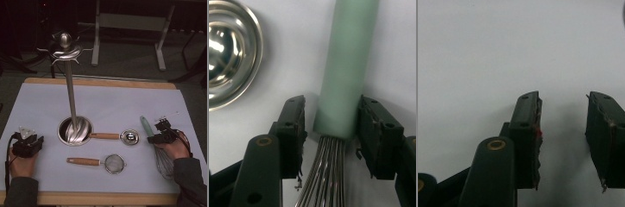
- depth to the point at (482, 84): 13.0 centimeters.
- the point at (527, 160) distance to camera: 6.9 centimeters.
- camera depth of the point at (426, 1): 17.5 centimeters.
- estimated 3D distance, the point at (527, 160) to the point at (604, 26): 12.0 centimeters.
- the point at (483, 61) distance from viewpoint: 13.9 centimeters.
